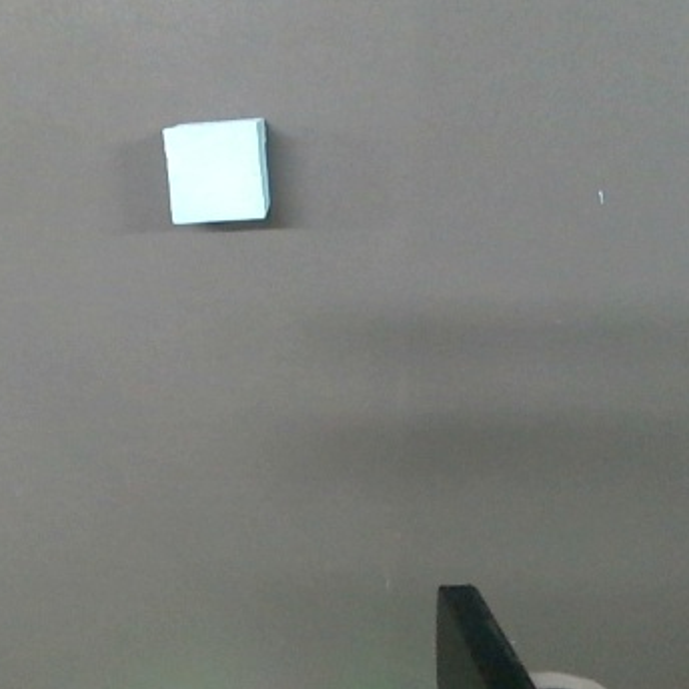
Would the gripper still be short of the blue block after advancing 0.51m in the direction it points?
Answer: nope
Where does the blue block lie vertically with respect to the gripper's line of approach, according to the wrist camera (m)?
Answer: 0.139m up
